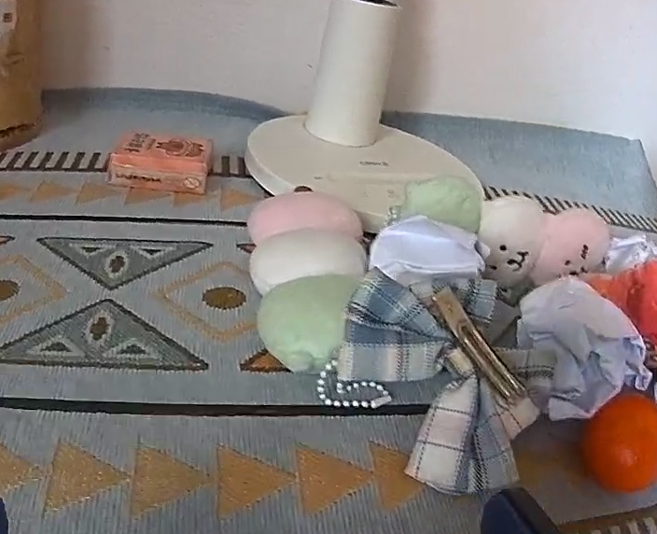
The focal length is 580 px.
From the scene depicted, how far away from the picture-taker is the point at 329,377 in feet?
0.719

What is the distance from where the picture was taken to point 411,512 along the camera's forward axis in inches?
6.83

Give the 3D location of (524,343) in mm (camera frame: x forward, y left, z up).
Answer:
(215, -77, -28)

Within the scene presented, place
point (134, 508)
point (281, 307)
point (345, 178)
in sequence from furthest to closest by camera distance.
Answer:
point (345, 178)
point (281, 307)
point (134, 508)

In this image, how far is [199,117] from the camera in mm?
414

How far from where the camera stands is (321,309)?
0.208 meters

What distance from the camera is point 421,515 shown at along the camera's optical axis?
174 millimetres

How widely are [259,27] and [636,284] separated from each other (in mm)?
322

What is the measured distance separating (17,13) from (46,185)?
11.5 centimetres

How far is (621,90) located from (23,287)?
20.80 inches

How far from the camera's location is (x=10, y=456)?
0.155 meters

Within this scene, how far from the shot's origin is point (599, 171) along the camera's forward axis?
0.502m

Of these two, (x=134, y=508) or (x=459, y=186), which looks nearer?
(x=134, y=508)

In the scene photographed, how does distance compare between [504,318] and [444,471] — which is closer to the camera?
[444,471]

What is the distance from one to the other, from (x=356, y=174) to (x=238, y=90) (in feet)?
0.476

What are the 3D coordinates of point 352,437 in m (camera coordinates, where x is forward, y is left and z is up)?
(0.197, -0.009, -0.060)

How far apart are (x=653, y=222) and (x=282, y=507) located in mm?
452

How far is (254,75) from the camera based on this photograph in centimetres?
42.7

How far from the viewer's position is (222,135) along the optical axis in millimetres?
397

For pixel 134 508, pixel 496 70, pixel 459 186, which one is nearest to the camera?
pixel 134 508

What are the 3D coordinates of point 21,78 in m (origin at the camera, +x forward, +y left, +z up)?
(0.319, 0.192, 0.127)

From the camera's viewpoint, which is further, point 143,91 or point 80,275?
point 143,91

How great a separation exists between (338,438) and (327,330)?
38 millimetres
